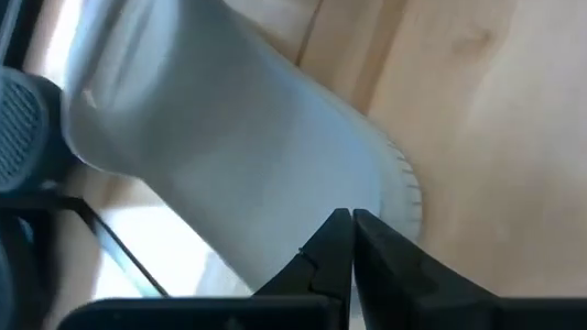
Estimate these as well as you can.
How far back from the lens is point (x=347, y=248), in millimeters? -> Roughly 78 mm.
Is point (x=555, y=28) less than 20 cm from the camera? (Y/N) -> Y
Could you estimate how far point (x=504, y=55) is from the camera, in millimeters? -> Depth: 113 mm.
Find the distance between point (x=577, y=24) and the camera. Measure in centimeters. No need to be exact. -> 10 cm.
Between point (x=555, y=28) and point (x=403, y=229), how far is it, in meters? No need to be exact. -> Straight line: 0.08 m.
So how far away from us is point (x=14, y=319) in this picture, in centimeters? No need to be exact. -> That's 26 cm.
